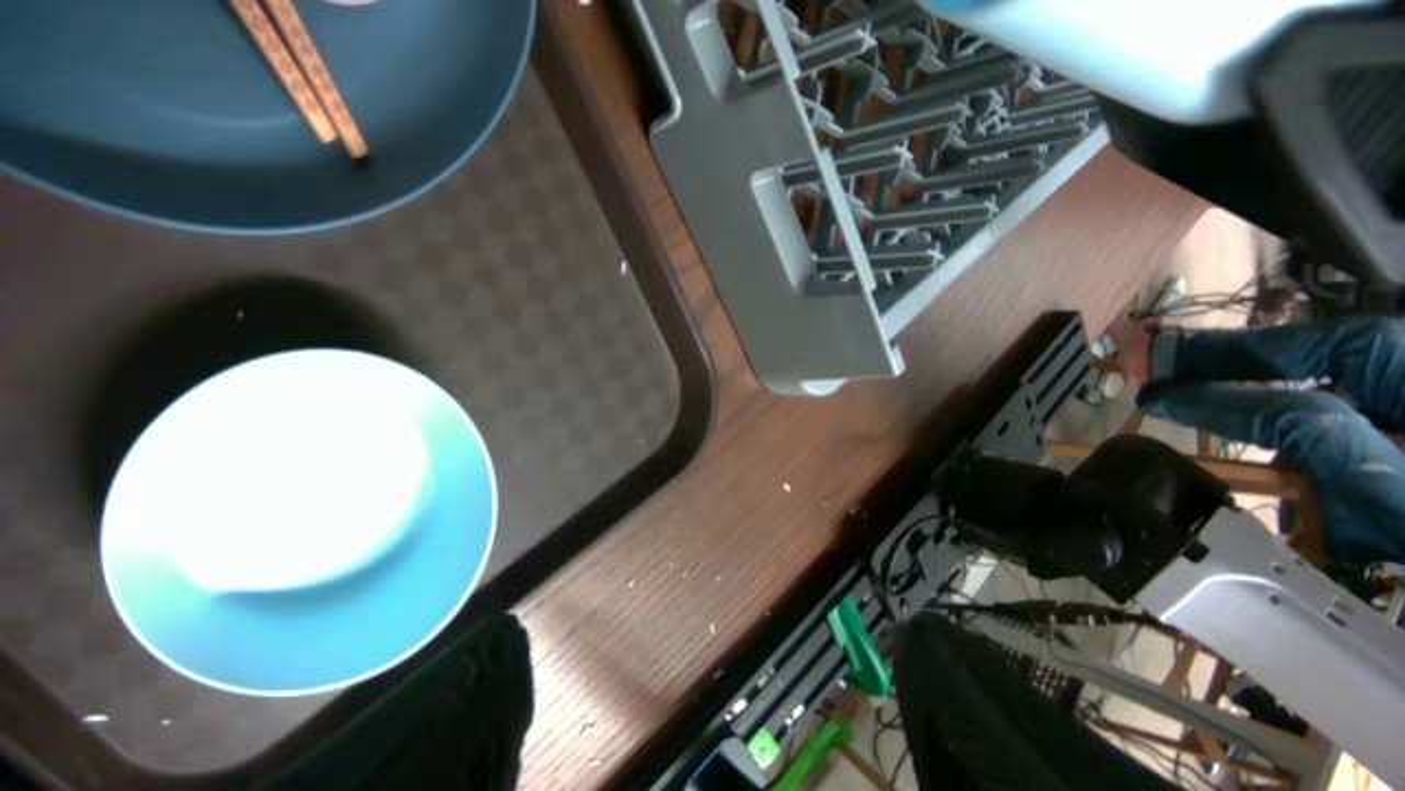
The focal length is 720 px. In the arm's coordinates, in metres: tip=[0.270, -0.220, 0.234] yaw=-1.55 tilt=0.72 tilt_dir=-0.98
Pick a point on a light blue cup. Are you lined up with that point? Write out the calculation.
Light blue cup: pixel (299, 508)
Where the gripper would land if lowered vertically: (355, 434)
Offset right in the picture ≈ -0.021 m
Offset up in the picture ≈ -0.029 m
Picture right, in the arm's axes = (cos(yaw), sin(yaw)) = (cos(-1.55), sin(-1.55)) = (0.021, -1.000)
Picture up, in the arm's axes = (-sin(yaw), cos(yaw)) = (1.000, 0.021)
Move = offset right * picture right + offset up * picture up = -0.021 * (0.021, -1.000) + (-0.029) * (1.000, 0.021) = (-0.029, 0.020) m
New position = tip + move = (0.270, -0.220) + (-0.029, 0.020) = (0.241, -0.200) m
Distance to move = sqrt((-0.029)^2 + 0.020^2) = 0.035 m
Lined up (within 0.02 m)? 0.035 >= 0.02, so no
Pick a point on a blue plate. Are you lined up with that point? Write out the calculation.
Blue plate: pixel (154, 124)
Where the gripper would land if lowered vertically: (355, 434)
Offset right in the picture ≈ -0.059 m
Offset up in the picture ≈ 0.110 m
Picture right, in the arm's axes = (cos(yaw), sin(yaw)) = (cos(-1.55), sin(-1.55)) = (0.021, -1.000)
Picture up, in the arm's axes = (-sin(yaw), cos(yaw)) = (1.000, 0.021)
Move = offset right * picture right + offset up * picture up = -0.059 * (0.021, -1.000) + 0.110 * (1.000, 0.021) = (0.109, 0.061) m
New position = tip + move = (0.270, -0.220) + (0.109, 0.061) = (0.379, -0.159) m
Distance to move = sqrt(0.109^2 + 0.061^2) = 0.125 m
Lined up (within 0.02 m)? 0.125 >= 0.02, so no
